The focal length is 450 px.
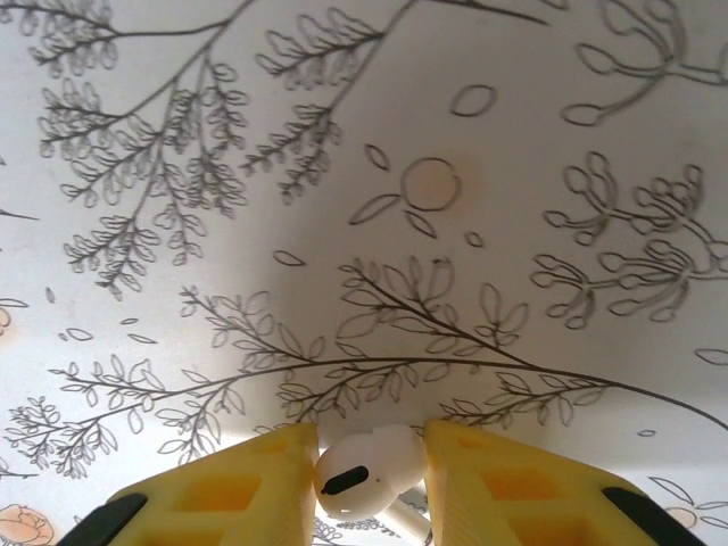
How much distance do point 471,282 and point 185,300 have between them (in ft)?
0.18

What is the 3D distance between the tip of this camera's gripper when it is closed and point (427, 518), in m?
0.03

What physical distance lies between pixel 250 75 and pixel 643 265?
0.07 metres

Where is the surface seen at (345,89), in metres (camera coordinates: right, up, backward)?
(-0.003, 0.028, -0.067)

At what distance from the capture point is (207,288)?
0.275 feet

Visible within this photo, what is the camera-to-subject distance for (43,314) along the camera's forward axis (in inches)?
3.58

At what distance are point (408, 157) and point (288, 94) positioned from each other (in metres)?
0.02

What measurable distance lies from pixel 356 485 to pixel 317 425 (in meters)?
0.02

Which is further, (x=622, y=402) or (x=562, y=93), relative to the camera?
(x=622, y=402)

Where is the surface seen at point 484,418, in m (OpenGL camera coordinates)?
(0.023, -0.029, -0.089)

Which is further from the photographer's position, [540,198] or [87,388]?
[87,388]

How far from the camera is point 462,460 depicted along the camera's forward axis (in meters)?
0.07

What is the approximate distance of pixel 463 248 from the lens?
0.245 ft

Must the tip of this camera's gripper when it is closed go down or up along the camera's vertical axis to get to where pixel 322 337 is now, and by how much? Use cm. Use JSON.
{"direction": "up", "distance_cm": 2.3}

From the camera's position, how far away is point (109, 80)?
0.07m

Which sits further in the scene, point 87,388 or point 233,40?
point 87,388

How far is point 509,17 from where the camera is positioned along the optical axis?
60mm

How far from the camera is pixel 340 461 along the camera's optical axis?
0.274 ft

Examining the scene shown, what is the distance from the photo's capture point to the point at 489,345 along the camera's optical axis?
8.2cm

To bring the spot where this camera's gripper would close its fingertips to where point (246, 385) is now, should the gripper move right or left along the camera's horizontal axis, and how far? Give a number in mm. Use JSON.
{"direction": "left", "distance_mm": 26}

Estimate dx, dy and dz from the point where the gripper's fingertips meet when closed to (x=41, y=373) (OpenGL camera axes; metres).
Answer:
(-0.074, 0.013, -0.005)

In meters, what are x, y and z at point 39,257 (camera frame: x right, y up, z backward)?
(-0.064, 0.003, -0.085)

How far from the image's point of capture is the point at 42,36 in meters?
0.07

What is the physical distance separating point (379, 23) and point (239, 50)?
21 mm

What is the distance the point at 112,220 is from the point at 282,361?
0.04 metres
